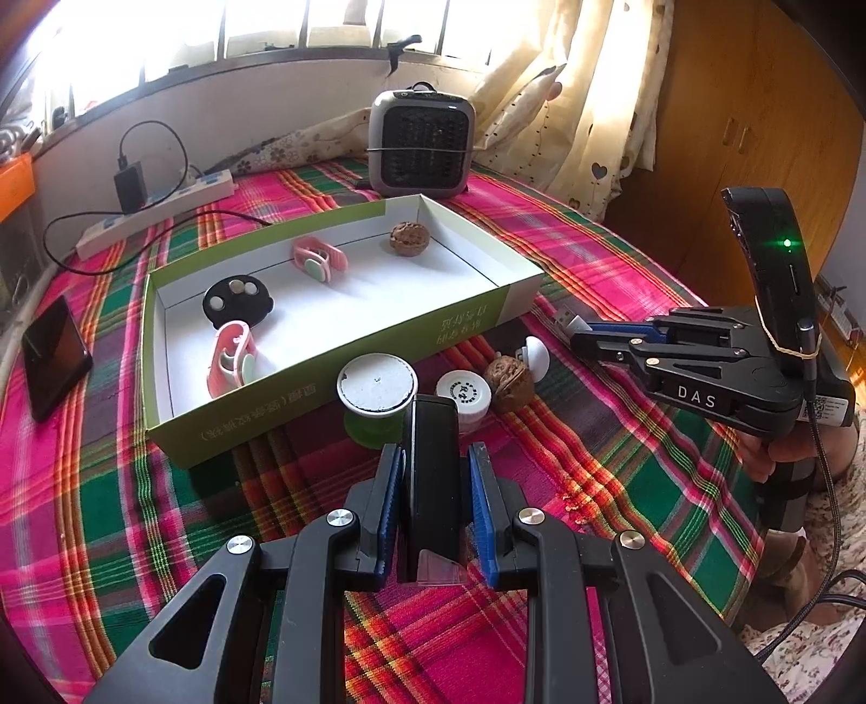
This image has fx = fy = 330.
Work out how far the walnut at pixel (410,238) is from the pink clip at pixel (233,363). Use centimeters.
That's roughly 16.0 centimeters.
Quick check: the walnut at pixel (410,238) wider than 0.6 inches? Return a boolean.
True
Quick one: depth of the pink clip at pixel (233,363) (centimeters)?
Its depth is about 15.3 centimeters.
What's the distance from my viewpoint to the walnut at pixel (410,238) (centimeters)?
Maybe 24.4 centimeters.
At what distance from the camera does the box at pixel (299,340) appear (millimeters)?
That's 186 millimeters.
